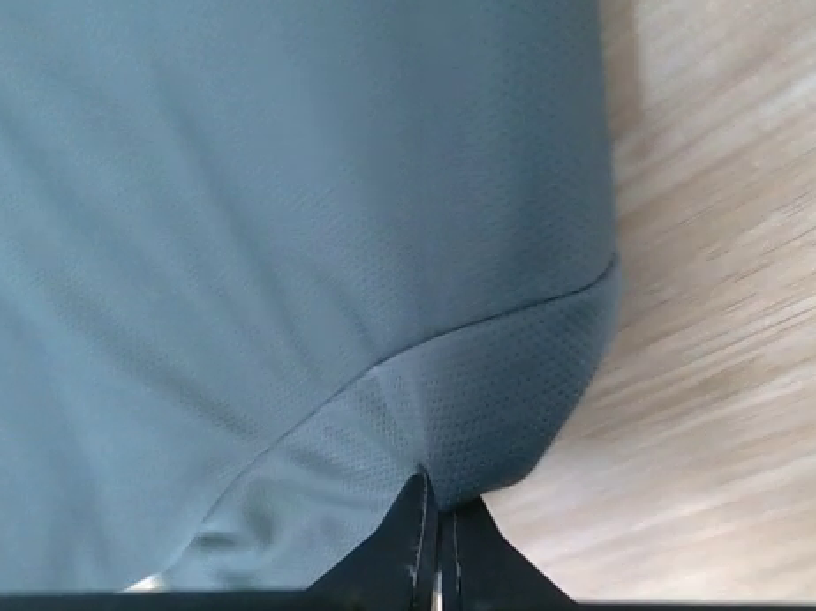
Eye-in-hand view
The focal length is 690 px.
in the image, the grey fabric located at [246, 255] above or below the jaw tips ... above
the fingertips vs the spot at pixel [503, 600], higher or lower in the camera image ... higher
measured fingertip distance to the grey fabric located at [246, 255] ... 6.7 cm
